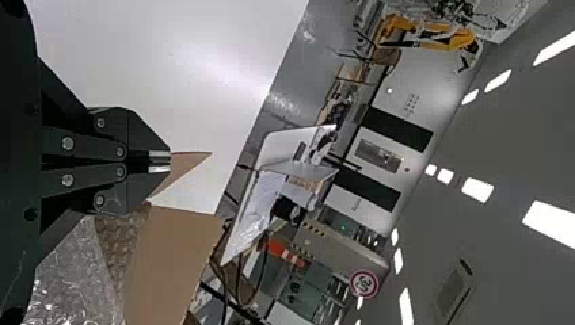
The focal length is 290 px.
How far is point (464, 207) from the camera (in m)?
4.842
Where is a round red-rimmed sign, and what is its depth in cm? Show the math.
Pixel: (364, 282)
Endpoints: (350, 283), (379, 283)
Span in pixels = 379 - 350 = 29 px
True span ≈ 44.3 cm
Depth = focal length × true span / span in pixels = 290 × 44.3 / 29 = 443.0 cm
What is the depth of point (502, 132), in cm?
488.3
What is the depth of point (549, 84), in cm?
408.5
